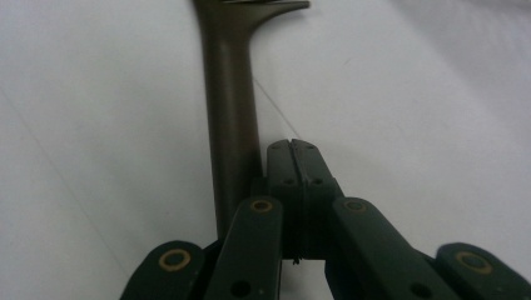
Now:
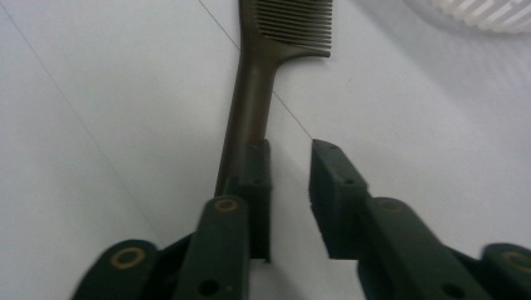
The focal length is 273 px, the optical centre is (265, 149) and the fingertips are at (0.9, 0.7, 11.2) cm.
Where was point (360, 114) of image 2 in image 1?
[357, 104]
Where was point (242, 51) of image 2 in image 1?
[201, 24]
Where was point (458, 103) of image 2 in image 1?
[480, 92]
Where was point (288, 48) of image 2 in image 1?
[257, 8]
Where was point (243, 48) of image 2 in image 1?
[201, 19]
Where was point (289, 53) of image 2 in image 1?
[260, 15]
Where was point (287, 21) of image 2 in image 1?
out of view
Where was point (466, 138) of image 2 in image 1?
[487, 136]
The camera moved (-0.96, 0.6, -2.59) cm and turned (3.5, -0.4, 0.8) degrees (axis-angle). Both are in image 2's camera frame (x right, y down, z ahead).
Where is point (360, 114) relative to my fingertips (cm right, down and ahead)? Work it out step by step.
In image 1: (357, 104)
Lens distortion: small
Corrected for the turn = (357, 104) rotated by (-3.5, 0.4, -0.8) degrees = (358, 120)
Shift in y = 120 - 114 = 6 px, too small to triangulate
Estimated depth ≈ 14.0 cm
Right of the camera = (x - centre x) * depth / focal length = (360 - 265) * 14.0 / 273 = 4.9 cm
Down from the camera = (y - centre y) * depth / focal length = (114 - 149) * 14.0 / 273 = -1.8 cm
Offset = (right, down, depth) - fingertips = (4.9, -1.8, 14.0) - (0.9, 0.7, 11.2) = (4.0, -2.5, 2.8) cm
Would closing now pinch that exact spot? no
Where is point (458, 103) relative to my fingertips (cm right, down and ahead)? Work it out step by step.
In image 1: (480, 92)
Lens distortion: small
Corrected for the turn = (480, 92) rotated by (-3.5, 0.4, -0.8) degrees = (480, 106)
Shift in x = 480 - 458 = 22 px
Pixels from centre = 480 - 265 = 215 px
Depth = (focal length * move right - pixels from centre * move ahead) / shift = (273 * (-0.96) - 215 * (-2.59)) / 22 = (-262.08 - (-556.85)) / 22 = 294.77 / 22 = 13.4 cm
Right of the camera = (x - centre x) * depth / focal length = (458 - 265) * 13.4 / 273 = 9.5 cm
Down from the camera = (y - centre y) * depth / focal length = (103 - 149) * 13.4 / 273 = -2.3 cm
Offset = (right, down, depth) - fingertips = (9.5, -2.3, 13.4) - (0.9, 0.7, 11.2) = (8.6, -3.0, 2.2) cm
Would closing now pinch that exact spot? no
